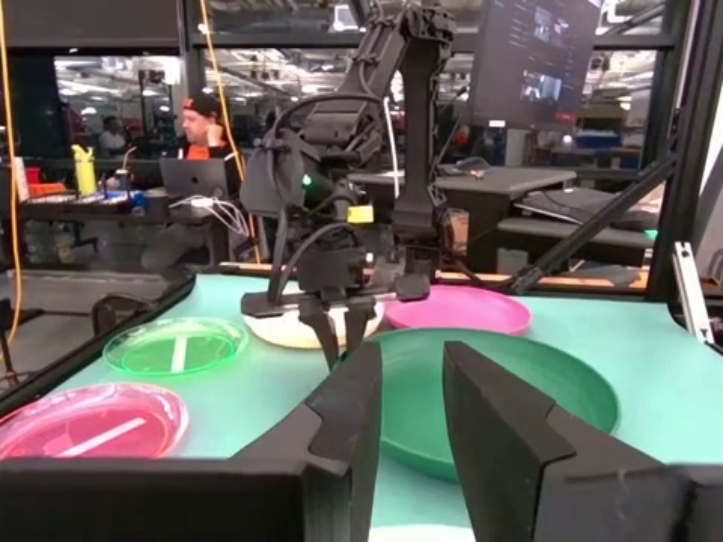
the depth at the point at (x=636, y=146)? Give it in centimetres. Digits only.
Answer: 348
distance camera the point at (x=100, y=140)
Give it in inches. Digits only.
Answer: 135
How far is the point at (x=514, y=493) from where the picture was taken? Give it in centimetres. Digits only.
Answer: 7
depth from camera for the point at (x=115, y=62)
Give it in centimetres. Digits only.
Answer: 333
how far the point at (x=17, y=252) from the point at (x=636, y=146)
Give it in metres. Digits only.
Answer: 3.82
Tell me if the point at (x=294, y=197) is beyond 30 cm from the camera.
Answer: yes
